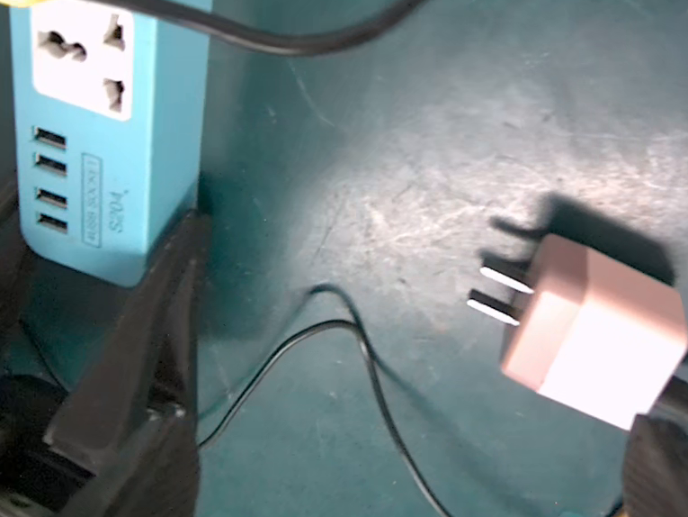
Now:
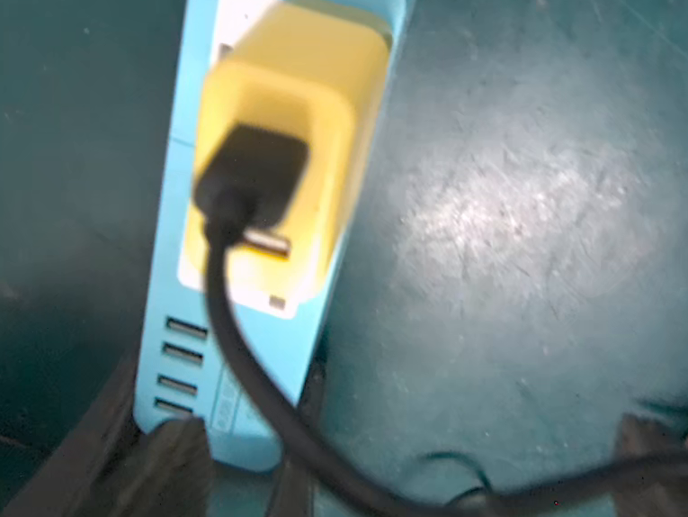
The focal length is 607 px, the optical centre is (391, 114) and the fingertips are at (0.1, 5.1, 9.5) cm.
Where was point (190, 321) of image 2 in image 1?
[52, 131]
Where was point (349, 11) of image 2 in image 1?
out of view
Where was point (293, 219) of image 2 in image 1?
out of view
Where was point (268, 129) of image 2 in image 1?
out of view
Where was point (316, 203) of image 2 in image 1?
out of view
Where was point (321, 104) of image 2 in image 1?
out of view
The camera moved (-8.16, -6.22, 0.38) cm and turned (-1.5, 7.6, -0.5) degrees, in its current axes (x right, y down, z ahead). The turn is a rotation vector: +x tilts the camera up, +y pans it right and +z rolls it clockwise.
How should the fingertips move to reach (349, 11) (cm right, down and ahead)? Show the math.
Same point in image 1: out of view, so can't triangulate
Estimated depth: about 13.2 cm
Right of the camera = (x - centre x) * depth / focal length = (349 - 391) * 13.2 / 607 = -0.9 cm
Down from the camera = (y - centre y) * depth / focal length = (11 - 114) * 13.2 / 607 = -2.2 cm
From the fingertips = (right, down, depth) - fingertips = (-0.9, -2.2, 13.2) - (0.1, 5.1, 9.5) = (-1.0, -7.3, 3.7) cm
If I closed now, would that point be between the fingertips? no
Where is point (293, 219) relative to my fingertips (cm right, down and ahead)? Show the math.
Same point in image 1: out of view, so can't triangulate
Estimated depth: about 10.9 cm
Right of the camera = (x - centre x) * depth / focal length = (293 - 391) * 10.9 / 607 = -1.8 cm
Down from the camera = (y - centre y) * depth / focal length = (219 - 114) * 10.9 / 607 = 1.9 cm
From the fingertips = (right, down, depth) - fingertips = (-1.8, 1.9, 10.9) - (0.1, 5.1, 9.5) = (-1.9, -3.2, 1.4) cm
If I closed now, would that point be between the fingertips? no
